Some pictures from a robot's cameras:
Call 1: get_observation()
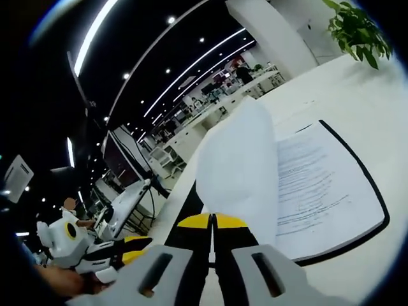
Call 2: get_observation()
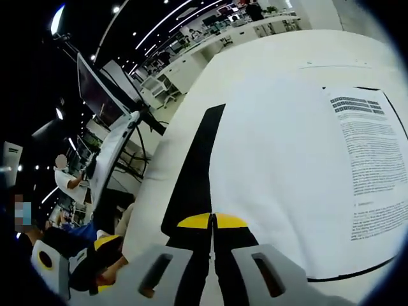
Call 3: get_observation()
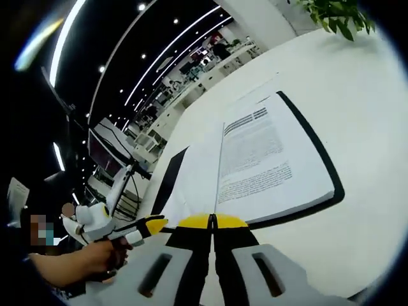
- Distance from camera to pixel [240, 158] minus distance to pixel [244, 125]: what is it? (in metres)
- Something like -0.06 m.
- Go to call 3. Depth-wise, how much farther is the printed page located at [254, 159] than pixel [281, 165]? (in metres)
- The printed page located at [254, 159] is farther by 0.05 m.
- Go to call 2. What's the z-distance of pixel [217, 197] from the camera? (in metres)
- Around 0.19 m.
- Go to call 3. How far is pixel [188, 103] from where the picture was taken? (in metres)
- About 3.14 m from the camera.
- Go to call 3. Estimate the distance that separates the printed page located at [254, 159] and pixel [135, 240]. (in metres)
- Approximately 0.26 m.
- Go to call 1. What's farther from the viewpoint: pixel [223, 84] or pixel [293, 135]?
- Pixel [223, 84] lies farther out.
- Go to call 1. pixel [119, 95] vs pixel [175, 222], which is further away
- It would be pixel [119, 95].
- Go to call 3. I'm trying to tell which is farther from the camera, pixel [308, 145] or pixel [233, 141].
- Pixel [233, 141] sits farther back.
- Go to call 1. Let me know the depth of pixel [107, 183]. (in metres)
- Roughly 4.48 m from the viewpoint.
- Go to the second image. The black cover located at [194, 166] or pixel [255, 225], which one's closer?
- Pretty sure it's pixel [255, 225].
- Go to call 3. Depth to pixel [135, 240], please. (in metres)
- 0.18 m from the camera.
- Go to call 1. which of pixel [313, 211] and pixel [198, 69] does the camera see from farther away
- Pixel [198, 69], by depth.
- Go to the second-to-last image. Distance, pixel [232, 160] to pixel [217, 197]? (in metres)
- Close to 0.06 m.
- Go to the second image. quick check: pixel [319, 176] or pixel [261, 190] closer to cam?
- Pretty sure it's pixel [319, 176].
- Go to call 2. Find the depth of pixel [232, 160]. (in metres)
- 0.21 m, roughly.
